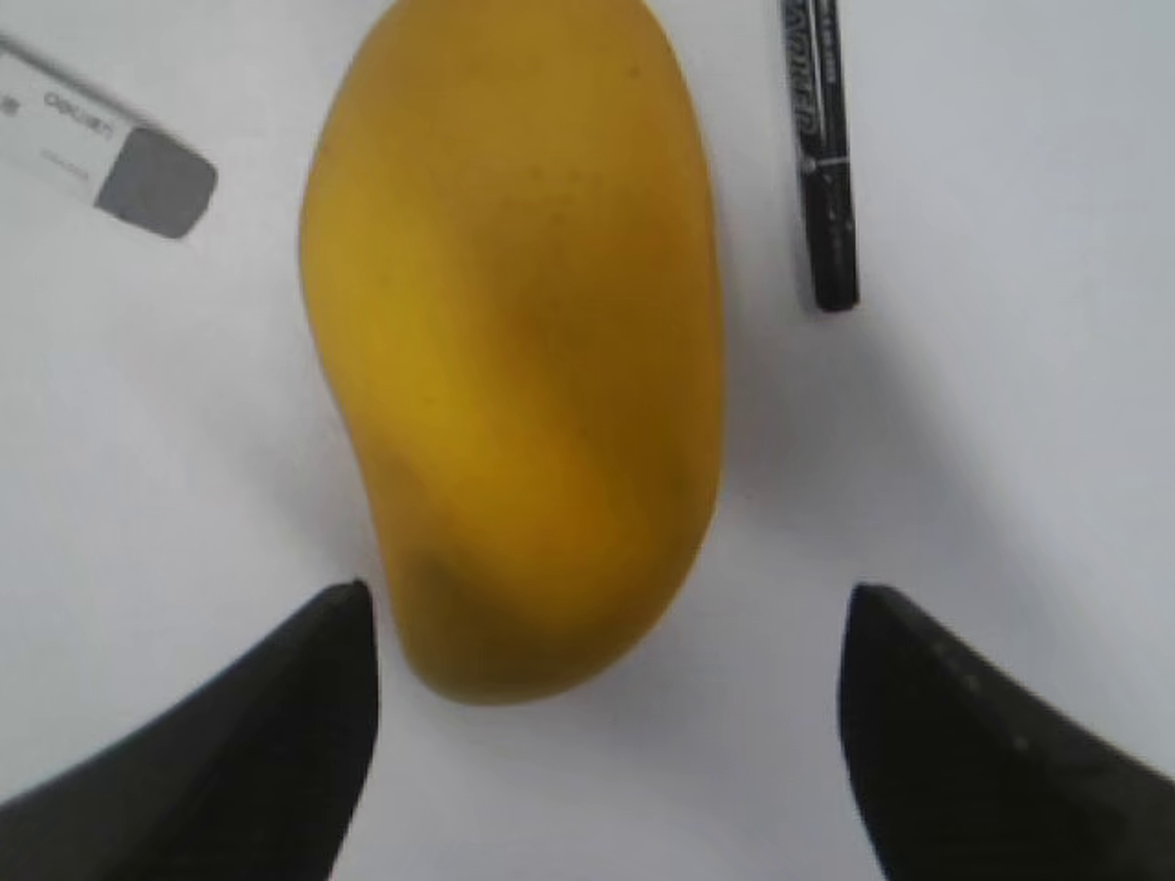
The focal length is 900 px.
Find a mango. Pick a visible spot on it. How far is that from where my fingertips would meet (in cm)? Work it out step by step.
Where the fingertips would meet: pixel (605, 645), depth ≈ 12.0 cm
Mango: pixel (511, 256), depth ≈ 11.8 cm
Forward = object depth - fingertip depth = 11.8 - 12.0 = -0.2 cm
Right of the fingertips ≈ -1.2 cm
Down from the fingertips ≈ -5.2 cm
Distance = √(forward² + right² + down²) = √((-0.2)² + (-1.2)² + (-5.2)²) = 5.3 cm
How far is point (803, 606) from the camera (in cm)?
19.2
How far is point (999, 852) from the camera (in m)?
0.08
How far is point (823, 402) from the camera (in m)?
0.18
